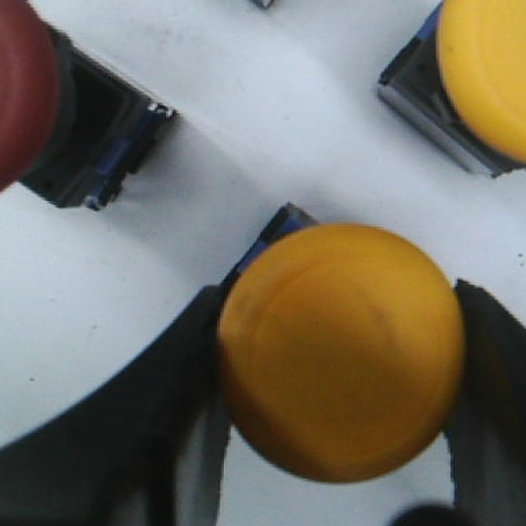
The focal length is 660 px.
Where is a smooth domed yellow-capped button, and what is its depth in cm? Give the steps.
Location: (341, 349)
Edge pixels: (308, 479), (369, 225)
Size in pixels = √((369 − 308)² + (479 − 225)²) = 261 px
True size ≈ 3.9 cm
Depth = focal length × true size ÷ size in pixels = 660 × 3.9 ÷ 261 = 9.9 cm
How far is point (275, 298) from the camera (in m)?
0.100
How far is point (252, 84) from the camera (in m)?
0.171
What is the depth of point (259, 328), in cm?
10.0
